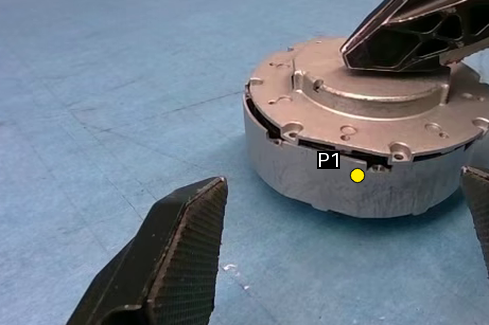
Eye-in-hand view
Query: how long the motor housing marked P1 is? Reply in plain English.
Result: Approximately 7.9 cm.
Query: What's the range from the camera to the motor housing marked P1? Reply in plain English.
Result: The depth is 12.8 cm.
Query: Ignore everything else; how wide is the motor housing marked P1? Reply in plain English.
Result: Something like 4.8 cm.
